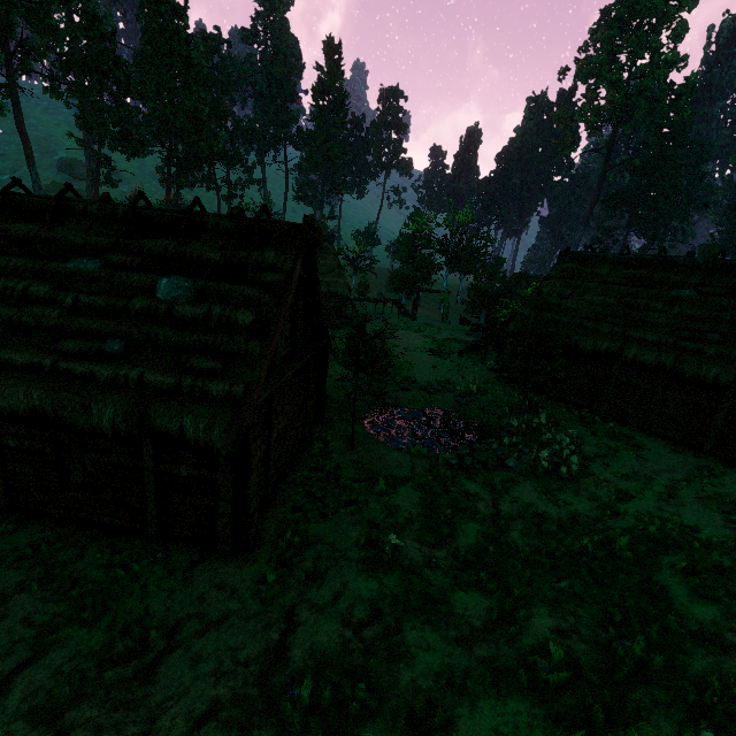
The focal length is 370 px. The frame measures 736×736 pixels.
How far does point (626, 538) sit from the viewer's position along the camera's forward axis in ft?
28.7

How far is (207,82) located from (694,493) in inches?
2509

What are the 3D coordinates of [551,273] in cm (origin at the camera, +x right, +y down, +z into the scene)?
(1099, -568, 2205)

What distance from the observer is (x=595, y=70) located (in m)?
59.1

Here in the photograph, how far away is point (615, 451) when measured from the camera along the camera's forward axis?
49.5ft

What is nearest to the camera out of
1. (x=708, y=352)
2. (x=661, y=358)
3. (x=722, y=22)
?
(x=708, y=352)

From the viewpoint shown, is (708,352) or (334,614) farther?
(708,352)

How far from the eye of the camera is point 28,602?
280 inches

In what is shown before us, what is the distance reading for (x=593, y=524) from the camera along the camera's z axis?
10.7m

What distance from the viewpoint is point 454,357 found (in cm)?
2642

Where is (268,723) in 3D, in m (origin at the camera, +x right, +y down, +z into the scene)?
(-1.38, 4.94, 5.11)

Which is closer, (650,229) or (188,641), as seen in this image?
(188,641)

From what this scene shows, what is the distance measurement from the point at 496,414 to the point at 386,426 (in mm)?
6010

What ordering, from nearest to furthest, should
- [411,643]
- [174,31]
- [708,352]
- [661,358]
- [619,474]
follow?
[411,643] < [619,474] < [708,352] < [661,358] < [174,31]

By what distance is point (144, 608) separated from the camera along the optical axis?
718 cm

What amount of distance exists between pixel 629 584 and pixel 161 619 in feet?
31.4

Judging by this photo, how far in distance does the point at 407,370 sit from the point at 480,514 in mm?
13365

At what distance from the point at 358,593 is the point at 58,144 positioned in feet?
337

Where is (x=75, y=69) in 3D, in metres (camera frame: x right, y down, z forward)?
(-29.05, -29.62, 36.53)

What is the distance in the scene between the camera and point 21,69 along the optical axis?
3422cm

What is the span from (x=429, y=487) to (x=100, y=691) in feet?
28.9

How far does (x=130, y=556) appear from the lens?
839cm

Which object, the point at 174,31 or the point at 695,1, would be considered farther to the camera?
the point at 695,1
